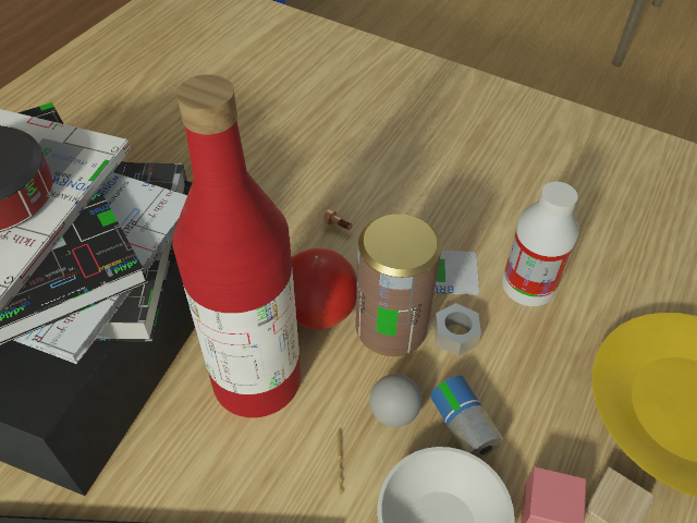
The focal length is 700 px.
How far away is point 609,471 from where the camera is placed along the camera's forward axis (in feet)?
1.745

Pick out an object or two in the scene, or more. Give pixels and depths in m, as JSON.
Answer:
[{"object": "ball", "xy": [395, 400], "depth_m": 0.551}, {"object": "bottle", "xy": [234, 260], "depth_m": 0.436}, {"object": "block", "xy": [618, 500], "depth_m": 0.517}]

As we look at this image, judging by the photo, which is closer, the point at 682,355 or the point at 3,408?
the point at 3,408

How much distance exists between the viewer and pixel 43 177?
1.660ft

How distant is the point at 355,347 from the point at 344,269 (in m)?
0.074

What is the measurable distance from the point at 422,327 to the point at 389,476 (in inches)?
5.36

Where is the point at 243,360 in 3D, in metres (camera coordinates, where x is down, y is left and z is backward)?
(0.072, 0.077, -0.514)

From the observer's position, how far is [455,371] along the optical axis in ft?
2.015

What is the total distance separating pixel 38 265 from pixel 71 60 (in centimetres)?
49.6

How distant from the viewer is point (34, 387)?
0.492 m

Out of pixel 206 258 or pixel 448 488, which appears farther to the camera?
pixel 448 488

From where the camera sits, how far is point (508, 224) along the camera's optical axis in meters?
0.726

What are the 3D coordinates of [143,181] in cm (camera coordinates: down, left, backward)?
(-6.6, 17.0, -58.7)

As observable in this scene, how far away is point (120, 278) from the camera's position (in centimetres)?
48.9

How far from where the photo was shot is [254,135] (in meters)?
0.811

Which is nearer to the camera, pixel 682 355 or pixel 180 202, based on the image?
pixel 180 202

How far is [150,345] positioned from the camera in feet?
1.869

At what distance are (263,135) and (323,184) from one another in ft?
0.352
